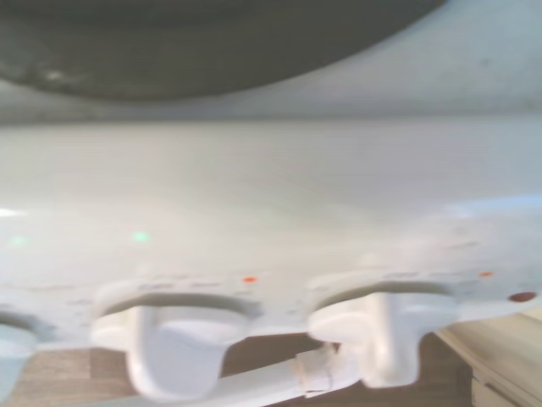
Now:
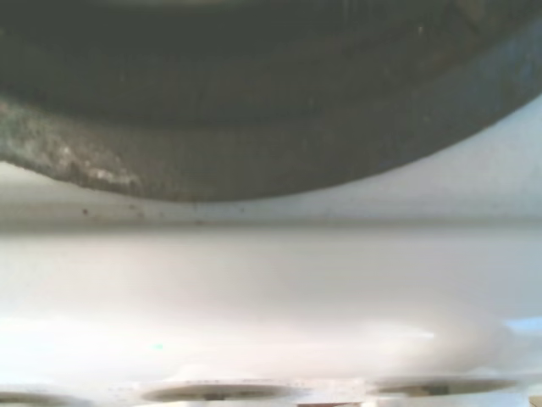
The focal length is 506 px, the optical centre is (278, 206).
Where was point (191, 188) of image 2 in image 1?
[132, 87]
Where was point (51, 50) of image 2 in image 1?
out of view
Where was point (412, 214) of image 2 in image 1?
[334, 113]
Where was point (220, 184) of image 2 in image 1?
[158, 82]
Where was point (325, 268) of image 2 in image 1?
[255, 155]
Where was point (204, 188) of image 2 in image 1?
[144, 87]
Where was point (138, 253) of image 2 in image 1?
[84, 143]
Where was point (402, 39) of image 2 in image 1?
out of view
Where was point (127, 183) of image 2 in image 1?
[73, 83]
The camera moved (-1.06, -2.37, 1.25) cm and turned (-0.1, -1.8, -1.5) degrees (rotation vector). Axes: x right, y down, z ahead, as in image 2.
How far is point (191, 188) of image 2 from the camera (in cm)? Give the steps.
In image 1: (132, 87)
Lens distortion: small
Without the rotation = (132, 87) rotated by (0.1, 1.8, 1.5) degrees = (152, 84)
Shift in y = 84 − 188 = -104 px
Pixels from centre = 84 − 206 = -122 px
Depth = (focal length × move down − pixels from centre × move ahead) / shift = (506 × (-2.37) − (-122) × 1.25) / (-104) = (-1199.22 − (-152.5)) / (-104) = -1046.72 / (-104) = 10.1 cm
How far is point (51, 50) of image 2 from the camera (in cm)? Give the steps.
In image 1: out of view, so can't triangulate
Depth by eye ≈ 10.1 cm
